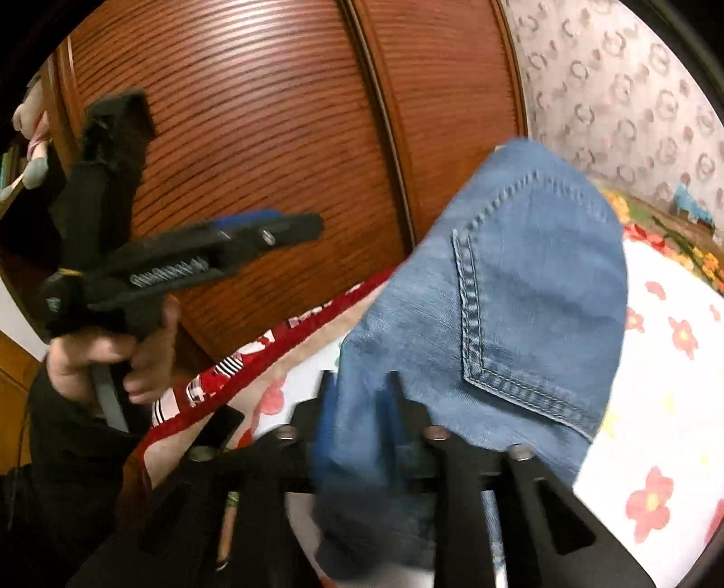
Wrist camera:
depth from camera for pixel x=468, y=83
(Unit: millimetres)
=> 647
I want to know how far pixel x=229, y=183 is from the camera. (Unit: millimetres)
=> 506
Let me know the depth of pixel x=172, y=224. (Unit: millimetres)
=> 479
Which of pixel x=553, y=126 and pixel x=218, y=167 is at the greater distance from the camera?
=> pixel x=553, y=126
Which is the more faraway one, pixel x=269, y=122 or pixel x=501, y=463?
=> pixel x=269, y=122
how far apart pixel x=269, y=122 and pixel x=501, y=463
(Unit: millimetres)
=> 636
